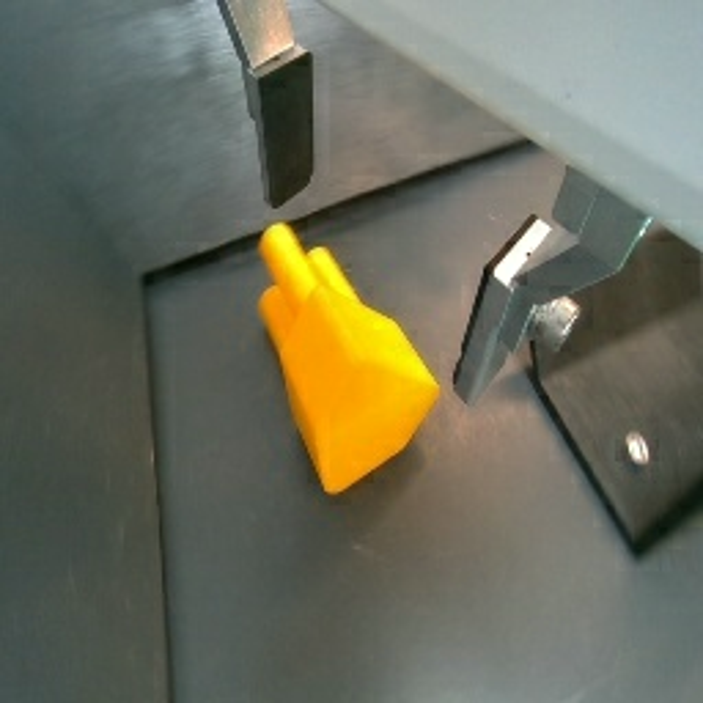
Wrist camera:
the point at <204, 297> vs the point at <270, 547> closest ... The point at <270, 547>.
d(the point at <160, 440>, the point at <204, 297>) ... 80 millimetres.
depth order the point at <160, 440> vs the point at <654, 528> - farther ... The point at <160, 440>.
